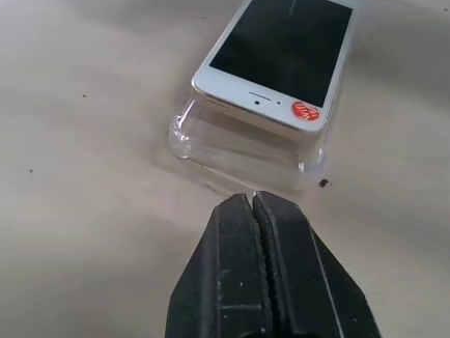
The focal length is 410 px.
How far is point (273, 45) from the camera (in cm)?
16.7
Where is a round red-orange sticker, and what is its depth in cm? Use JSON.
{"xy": [306, 112], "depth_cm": 14.6}
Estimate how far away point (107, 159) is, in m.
0.135
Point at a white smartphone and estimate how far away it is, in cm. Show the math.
Location: (272, 67)
Edges: (224, 32), (341, 71)
Size in pixels = √((341 - 224)² + (71 - 32)²) = 123 px
Real size ≈ 5.0 cm
Depth = focal length × real size / size in pixels = 410 × 5.0 / 123 = 16.7 cm
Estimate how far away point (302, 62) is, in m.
0.163
